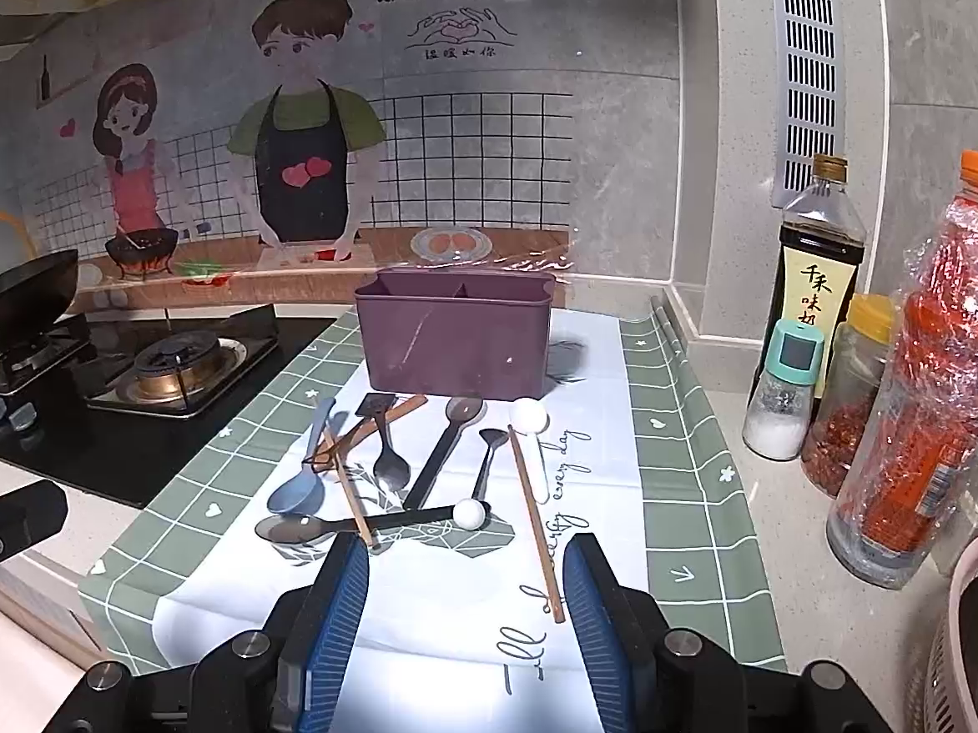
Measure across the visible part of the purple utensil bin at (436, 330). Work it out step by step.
Real size: about 18.2 cm
Edges: (361, 330), (548, 337)
Size in pixels = sqrt((548 - 361)^2 + (337 - 330)^2) = 187 px
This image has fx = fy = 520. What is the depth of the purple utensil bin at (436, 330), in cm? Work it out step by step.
Depth = focal length * real size / size in pixels = 520 * 18.2 / 187 = 50.6 cm
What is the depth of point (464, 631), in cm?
27.9
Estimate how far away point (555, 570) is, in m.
0.32
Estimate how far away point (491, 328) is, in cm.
46.6
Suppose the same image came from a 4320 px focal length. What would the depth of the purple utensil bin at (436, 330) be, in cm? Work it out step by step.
Depth = focal length * real size / size in pixels = 4320 * 18.2 / 187 = 420.4 cm
